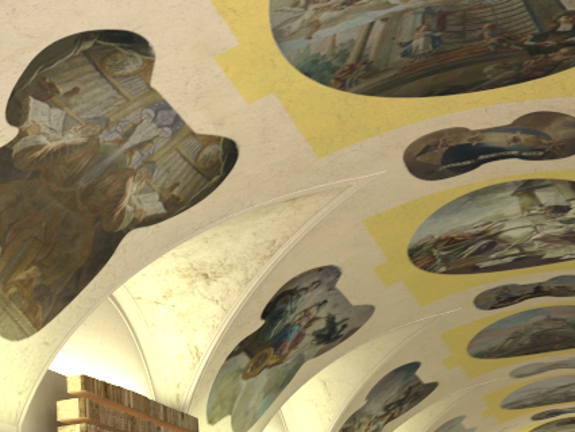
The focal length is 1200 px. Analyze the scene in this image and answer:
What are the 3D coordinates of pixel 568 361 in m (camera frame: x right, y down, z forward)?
(7.11, 3.66, 29.61)

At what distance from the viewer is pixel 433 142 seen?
601 inches

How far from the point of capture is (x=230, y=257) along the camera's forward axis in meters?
16.7

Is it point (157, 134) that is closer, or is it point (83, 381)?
point (157, 134)

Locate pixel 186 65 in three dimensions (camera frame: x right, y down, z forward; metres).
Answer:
(-0.95, -1.44, 11.82)

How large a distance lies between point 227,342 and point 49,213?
595 cm

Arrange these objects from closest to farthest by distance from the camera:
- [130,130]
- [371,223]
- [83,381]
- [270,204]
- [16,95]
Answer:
[16,95] < [130,130] < [83,381] < [270,204] < [371,223]

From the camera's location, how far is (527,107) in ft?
47.6

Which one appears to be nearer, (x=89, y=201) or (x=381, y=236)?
(x=89, y=201)

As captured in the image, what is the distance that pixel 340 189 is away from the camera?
15.9 m

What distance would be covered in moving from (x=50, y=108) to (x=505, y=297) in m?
13.6

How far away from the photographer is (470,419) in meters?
33.6

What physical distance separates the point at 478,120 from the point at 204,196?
138 inches

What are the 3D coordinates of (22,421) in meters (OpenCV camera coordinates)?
(-2.92, 2.28, 13.48)

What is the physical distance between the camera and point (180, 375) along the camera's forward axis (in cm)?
1774

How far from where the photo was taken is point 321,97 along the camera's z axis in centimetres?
1340

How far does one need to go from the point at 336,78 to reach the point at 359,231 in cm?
470

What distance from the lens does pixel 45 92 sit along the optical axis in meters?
11.0

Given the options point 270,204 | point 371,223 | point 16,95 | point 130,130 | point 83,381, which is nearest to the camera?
point 16,95

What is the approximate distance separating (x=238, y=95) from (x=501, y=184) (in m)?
5.66

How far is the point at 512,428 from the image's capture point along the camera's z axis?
38076mm

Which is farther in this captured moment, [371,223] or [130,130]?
[371,223]

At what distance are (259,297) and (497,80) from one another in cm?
547
